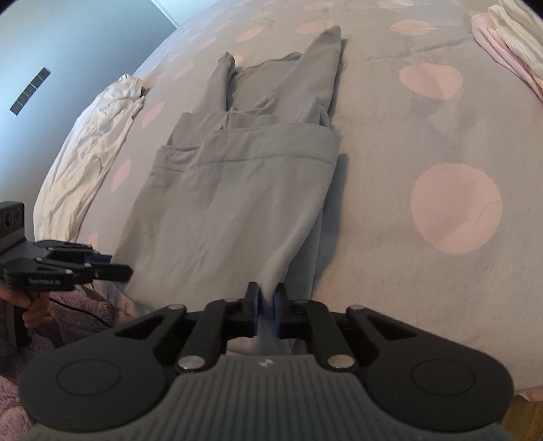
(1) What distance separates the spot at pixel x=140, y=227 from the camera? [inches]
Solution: 9
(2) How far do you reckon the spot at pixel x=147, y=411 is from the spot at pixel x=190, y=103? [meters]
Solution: 0.45
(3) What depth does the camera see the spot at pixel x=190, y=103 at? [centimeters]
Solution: 39
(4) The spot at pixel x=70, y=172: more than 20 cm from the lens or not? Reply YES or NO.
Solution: YES
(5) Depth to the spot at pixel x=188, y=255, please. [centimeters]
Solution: 20
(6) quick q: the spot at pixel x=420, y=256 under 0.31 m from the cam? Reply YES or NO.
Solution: YES
